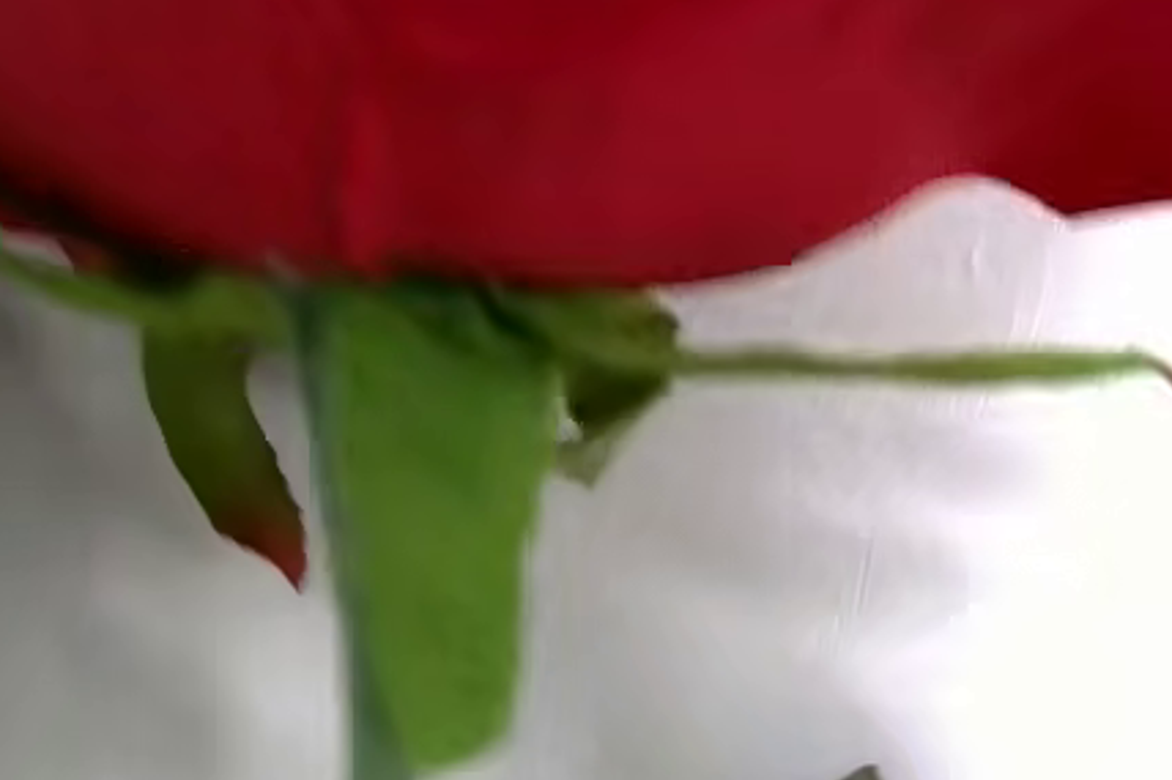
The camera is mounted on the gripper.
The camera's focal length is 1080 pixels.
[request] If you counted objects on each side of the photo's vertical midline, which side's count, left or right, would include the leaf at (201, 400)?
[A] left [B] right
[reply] [A] left
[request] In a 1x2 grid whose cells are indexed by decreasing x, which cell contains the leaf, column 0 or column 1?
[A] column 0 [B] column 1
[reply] [B] column 1
